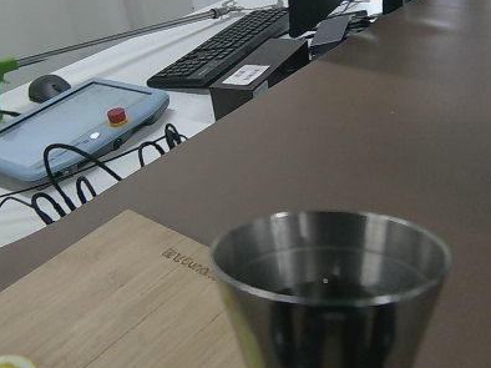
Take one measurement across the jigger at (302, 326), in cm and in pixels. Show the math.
Real size ≈ 3.6 cm
Edge pixels: (232, 326), (428, 326)
Apparent size = 428 − 232 = 196 px
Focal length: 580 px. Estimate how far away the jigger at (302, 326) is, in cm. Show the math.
Distance from the camera = focal length × real size / apparent size = 580 × 3.6 / 196 = 10.7 cm
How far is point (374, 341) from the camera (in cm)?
10.0
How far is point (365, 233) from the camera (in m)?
0.133
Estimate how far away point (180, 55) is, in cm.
117.6
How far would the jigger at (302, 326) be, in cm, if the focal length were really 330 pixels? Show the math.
Distance from the camera = focal length × real size / apparent size = 330 × 3.6 / 196 = 6.1 cm
